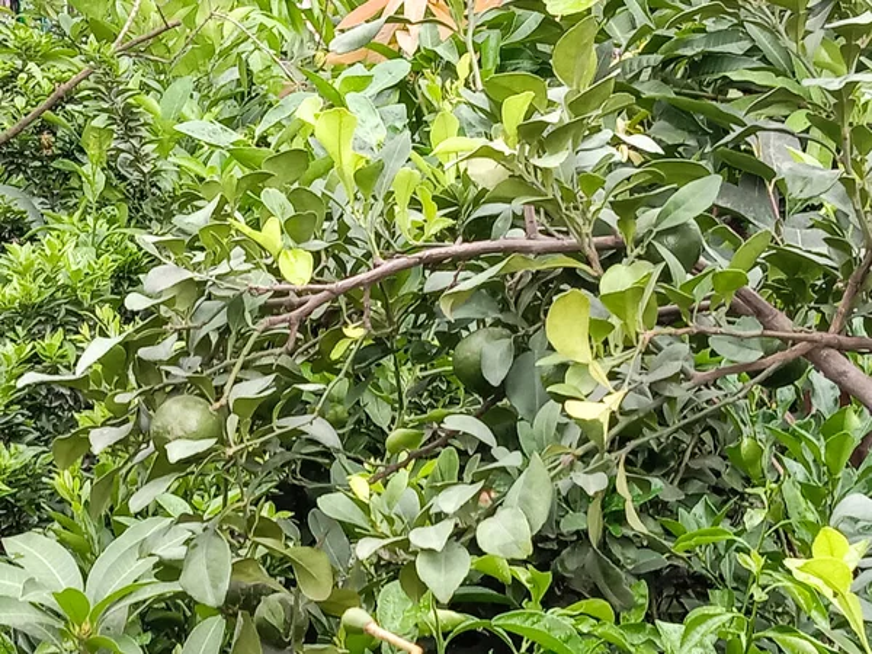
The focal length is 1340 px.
- Need depth of the green leaf at pixel column 339, row 143 from the camera. (in metres)
- Roughly 1.23m.
- Of the two, the green fruit at pixel column 185, row 420 and the spot at column 61, row 301, which is closest to the camera?
- The green fruit at pixel column 185, row 420.
- Find the depth of the brown stick at pixel column 430, row 260. (in metres)
- Maybe 1.24m.
- From this vantage point, how far off is the thin twig at pixel column 428, row 446 (metres)?
- 1.38m.
- camera to the spot at column 480, row 358 distance pls
(in metres)
- Roughly 1.29m.
- How far does the camera sit from the spot at column 644, row 560 (metres)?
- It's roughly 1.36m from the lens.
- The spot at column 313, row 352 is how far from the camera (metres)?
- It's about 1.39m away.
